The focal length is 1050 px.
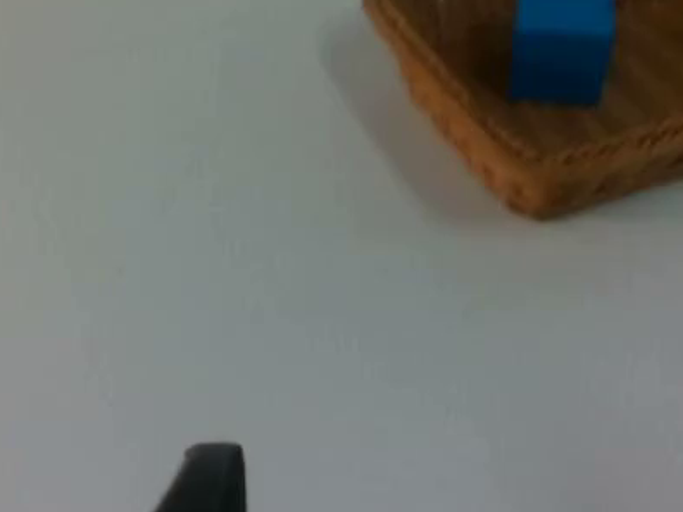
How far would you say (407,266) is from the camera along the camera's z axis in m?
0.531

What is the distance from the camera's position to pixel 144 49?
0.651 meters

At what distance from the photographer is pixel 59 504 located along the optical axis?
43.7 cm

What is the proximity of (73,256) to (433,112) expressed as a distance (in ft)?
0.698

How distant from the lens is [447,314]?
0.512 meters

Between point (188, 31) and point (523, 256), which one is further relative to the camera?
point (188, 31)

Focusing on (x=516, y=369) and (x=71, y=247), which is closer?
(x=516, y=369)

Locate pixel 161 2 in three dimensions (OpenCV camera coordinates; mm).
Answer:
(-118, -167, 685)

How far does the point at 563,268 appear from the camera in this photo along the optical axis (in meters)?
0.534

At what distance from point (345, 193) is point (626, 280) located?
14.8 centimetres

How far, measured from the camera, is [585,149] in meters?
0.497

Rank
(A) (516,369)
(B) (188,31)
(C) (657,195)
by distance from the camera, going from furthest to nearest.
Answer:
(B) (188,31) → (C) (657,195) → (A) (516,369)

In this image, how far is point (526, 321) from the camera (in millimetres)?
510

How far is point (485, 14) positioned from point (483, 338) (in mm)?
225

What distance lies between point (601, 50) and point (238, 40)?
8.75 inches

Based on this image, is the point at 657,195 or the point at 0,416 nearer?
the point at 0,416

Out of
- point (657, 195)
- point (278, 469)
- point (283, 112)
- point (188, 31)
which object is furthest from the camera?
point (188, 31)

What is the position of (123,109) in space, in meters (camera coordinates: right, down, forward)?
(-0.128, -0.086, 0.610)

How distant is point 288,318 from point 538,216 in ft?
0.471

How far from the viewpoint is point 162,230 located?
1.788 ft

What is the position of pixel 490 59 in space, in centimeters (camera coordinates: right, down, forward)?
(8.7, -11.5, 62.5)

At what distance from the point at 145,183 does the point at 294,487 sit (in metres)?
0.202

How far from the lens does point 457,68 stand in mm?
619
